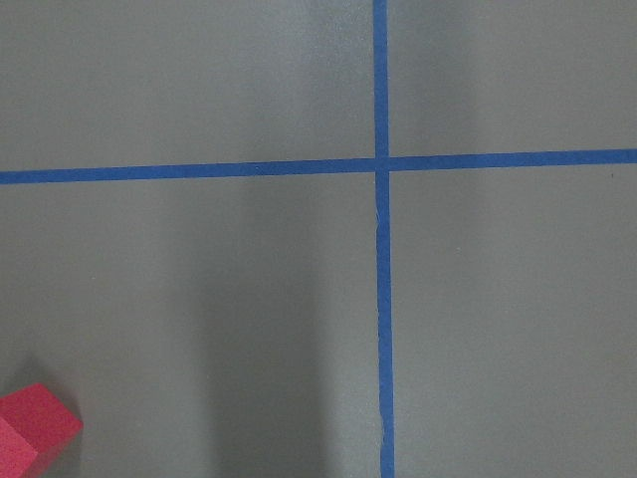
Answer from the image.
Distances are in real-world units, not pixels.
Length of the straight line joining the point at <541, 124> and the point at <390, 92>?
Somewhere around 11.2 centimetres.
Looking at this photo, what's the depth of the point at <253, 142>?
About 34.8 centimetres from the camera.
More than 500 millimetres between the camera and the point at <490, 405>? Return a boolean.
false
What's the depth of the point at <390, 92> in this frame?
Roughly 34.0 centimetres.
